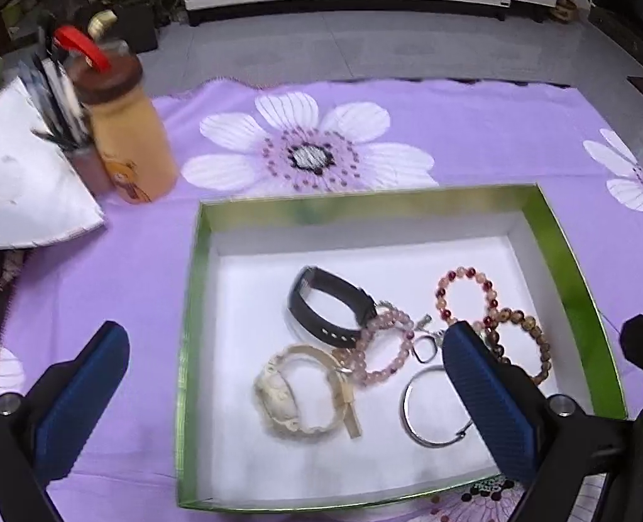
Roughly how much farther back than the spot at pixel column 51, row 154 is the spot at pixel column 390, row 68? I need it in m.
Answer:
around 1.020m
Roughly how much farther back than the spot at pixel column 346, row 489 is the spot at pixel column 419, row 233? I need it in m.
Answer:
around 0.095m
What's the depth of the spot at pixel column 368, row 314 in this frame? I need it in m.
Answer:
around 0.282m
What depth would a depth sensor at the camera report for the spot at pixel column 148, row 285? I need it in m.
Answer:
around 0.309m
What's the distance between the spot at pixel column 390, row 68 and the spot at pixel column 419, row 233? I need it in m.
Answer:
around 1.232m
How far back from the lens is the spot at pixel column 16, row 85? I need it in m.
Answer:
around 0.286m
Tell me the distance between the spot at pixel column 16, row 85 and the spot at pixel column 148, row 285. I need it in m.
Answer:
around 0.273m
